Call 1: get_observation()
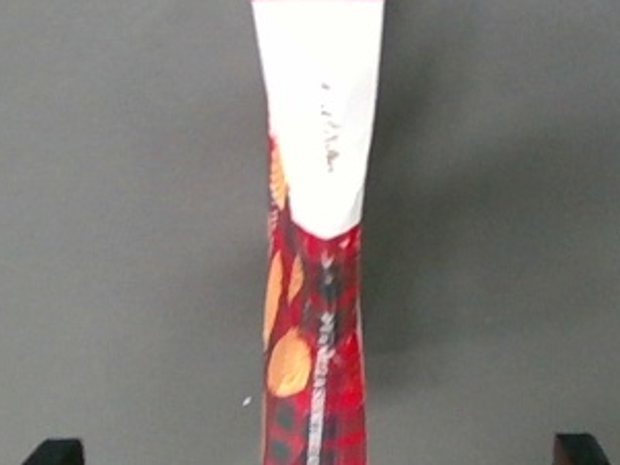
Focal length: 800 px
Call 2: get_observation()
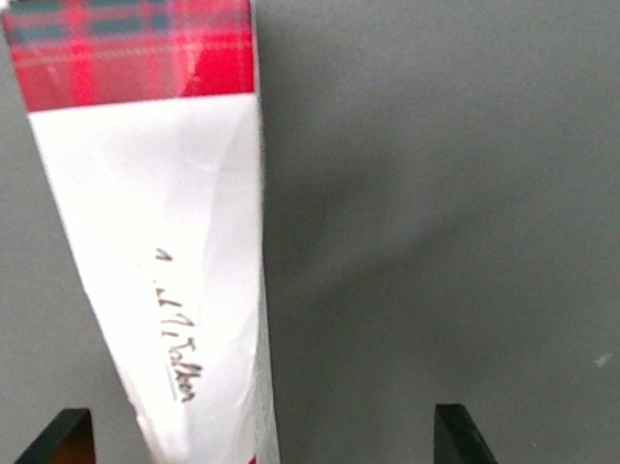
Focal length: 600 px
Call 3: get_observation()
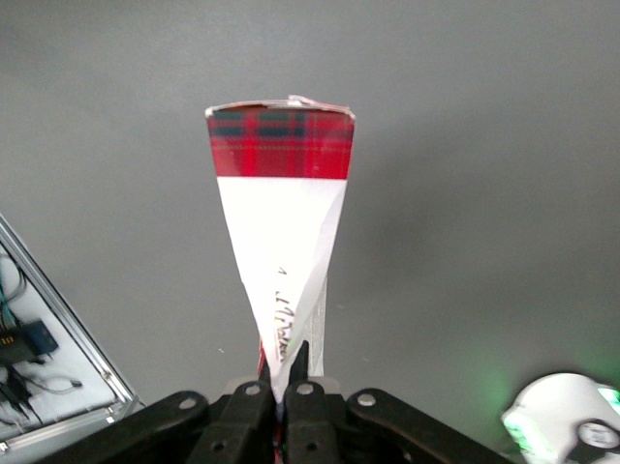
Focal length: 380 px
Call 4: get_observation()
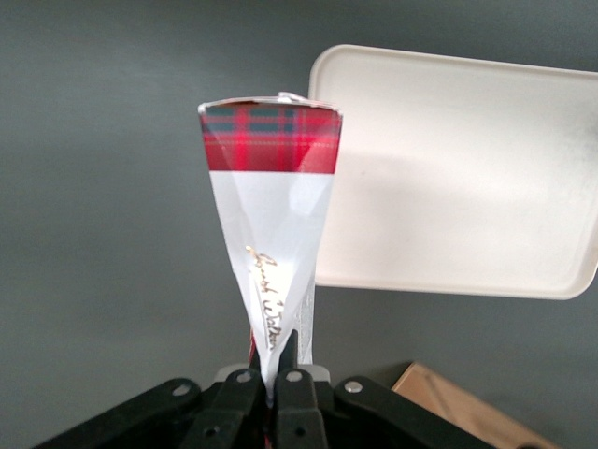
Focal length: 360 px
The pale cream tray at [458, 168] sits 41.5 cm from the camera.
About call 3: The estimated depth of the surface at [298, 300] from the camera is 12.3 cm.
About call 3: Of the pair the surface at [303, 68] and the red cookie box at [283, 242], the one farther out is the surface at [303, 68].
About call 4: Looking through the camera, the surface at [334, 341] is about 47.4 cm away.
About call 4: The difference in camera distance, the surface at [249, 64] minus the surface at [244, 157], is 25.7 cm.
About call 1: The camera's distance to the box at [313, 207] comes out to 26.0 cm.
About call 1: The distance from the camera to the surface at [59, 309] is 40.0 cm.
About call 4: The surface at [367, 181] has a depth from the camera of 41.4 cm.
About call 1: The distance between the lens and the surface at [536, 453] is 43.0 cm.
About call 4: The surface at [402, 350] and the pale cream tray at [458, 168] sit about 24.5 cm from each other.
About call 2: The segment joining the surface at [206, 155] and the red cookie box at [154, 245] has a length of 1.9 cm.
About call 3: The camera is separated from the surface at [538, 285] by 58.0 cm.
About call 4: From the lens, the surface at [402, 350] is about 48.3 cm away.
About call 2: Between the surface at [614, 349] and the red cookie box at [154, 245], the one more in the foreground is the red cookie box at [154, 245].
